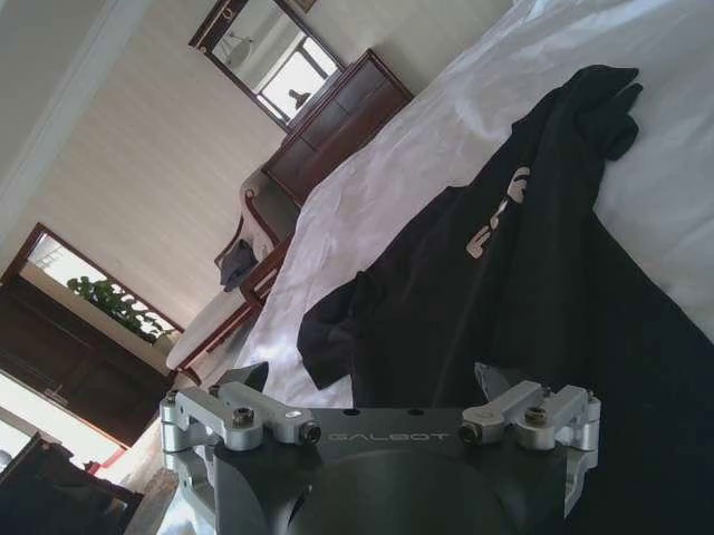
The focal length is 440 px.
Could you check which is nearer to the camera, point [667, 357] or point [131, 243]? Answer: point [667, 357]
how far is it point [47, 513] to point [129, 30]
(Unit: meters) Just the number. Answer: 3.41
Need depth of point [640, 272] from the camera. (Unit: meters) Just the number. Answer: 0.28
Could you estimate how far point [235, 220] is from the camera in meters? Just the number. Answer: 4.00
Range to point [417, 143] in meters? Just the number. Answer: 1.01
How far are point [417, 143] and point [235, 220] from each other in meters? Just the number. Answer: 3.23
